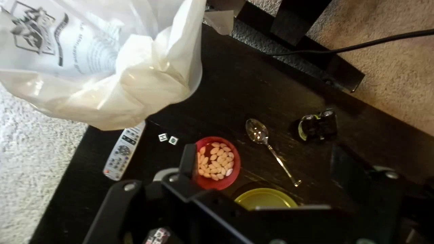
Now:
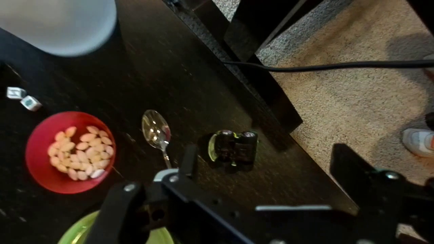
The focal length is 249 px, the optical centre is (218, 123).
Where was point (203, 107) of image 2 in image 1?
[284, 102]
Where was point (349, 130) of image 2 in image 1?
[416, 64]
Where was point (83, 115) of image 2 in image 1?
[208, 137]
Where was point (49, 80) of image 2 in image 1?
[177, 121]
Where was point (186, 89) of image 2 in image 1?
[266, 94]
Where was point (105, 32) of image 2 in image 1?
[200, 78]
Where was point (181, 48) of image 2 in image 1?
[253, 65]
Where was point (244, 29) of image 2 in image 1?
[289, 21]
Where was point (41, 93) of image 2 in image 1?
[176, 131]
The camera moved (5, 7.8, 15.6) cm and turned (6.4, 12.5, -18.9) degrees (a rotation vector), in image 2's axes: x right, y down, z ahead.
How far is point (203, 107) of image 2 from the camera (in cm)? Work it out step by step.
Same point in image 1: (284, 102)
Lens distortion: small
Without the rotation = (284, 102) rotated by (-6.4, -12.5, 18.9) degrees = (228, 143)
Parallax in y = 143 - 107 = 36 px
Pixels from centre = 143 - 123 = 20 px
Depth = (focal length * move down - pixels from centre * move ahead) / parallax = (249 * 7.8 - 20 * 15.6) / 36 = (1942.2 - 312) / 36 = 1630.2 / 36 = 45.3 cm
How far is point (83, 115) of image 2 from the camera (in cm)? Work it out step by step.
Same point in image 1: (208, 137)
Lens distortion: small
Without the rotation = (208, 137) rotated by (-6.4, -12.5, 18.9) degrees = (144, 152)
Parallax in x = 144 - 83 = 61 px
Pixels from centre = 144 - 218 = -74 px
Depth = (focal length * move right - pixels from centre * move ahead) / parallax = (249 * 5 - (-74) * 15.6) / 61 = (1245 - (-1154.4)) / 61 = 2399.4 / 61 = 39.3 cm
